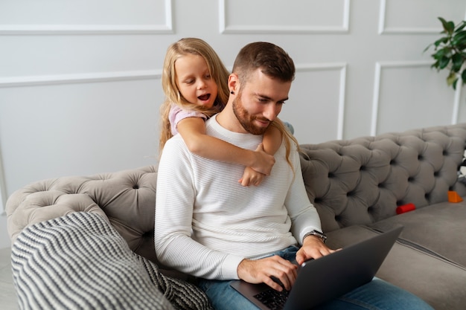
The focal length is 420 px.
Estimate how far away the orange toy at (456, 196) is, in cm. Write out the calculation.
Edge pixels: (447, 199), (462, 199)
Real size ~ 7.3 cm
Size in the image = 462 - 447 = 15 px
Distance = focal length * real size / size in the image = 420 * 7.3 / 15 = 204.4 cm
